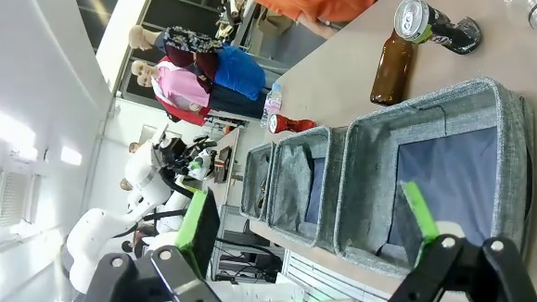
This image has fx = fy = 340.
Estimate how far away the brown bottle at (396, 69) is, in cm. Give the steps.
Physical size: about 5.4 cm
Edge pixels: (378, 65), (408, 73)
Size in pixels = sqrt((408 - 378)^2 + (73 - 65)^2) = 31 px
Depth = focal length * physical size / size in pixels = 340 * 5.4 / 31 = 59.2 cm
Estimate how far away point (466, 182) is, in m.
0.387
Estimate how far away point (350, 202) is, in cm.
51.7
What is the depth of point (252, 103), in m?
2.712
